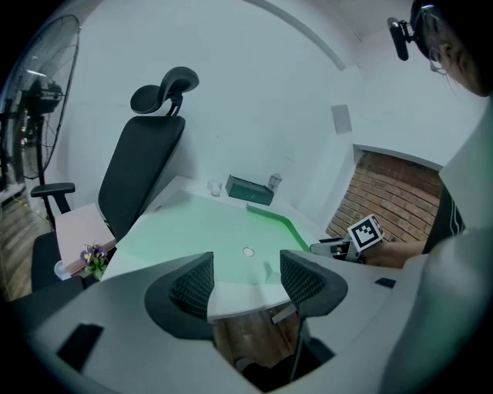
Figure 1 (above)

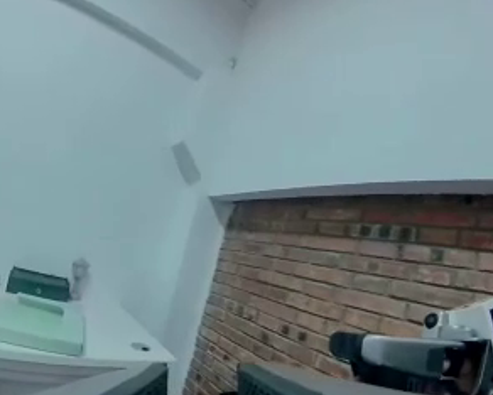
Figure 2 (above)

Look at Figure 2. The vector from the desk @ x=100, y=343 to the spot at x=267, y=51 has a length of 1636 mm.
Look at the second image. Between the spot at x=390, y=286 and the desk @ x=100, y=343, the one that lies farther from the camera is the spot at x=390, y=286.
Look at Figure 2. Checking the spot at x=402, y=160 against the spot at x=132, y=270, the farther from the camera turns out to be the spot at x=132, y=270.
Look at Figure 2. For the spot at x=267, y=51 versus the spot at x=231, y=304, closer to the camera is the spot at x=231, y=304.
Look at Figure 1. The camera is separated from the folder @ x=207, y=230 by 273 mm.
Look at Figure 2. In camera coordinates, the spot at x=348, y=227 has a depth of 886 mm.
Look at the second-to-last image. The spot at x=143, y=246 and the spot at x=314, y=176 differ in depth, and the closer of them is the spot at x=143, y=246.
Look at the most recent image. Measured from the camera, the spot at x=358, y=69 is 946 mm away.
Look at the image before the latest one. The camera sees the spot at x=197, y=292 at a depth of 59 mm.
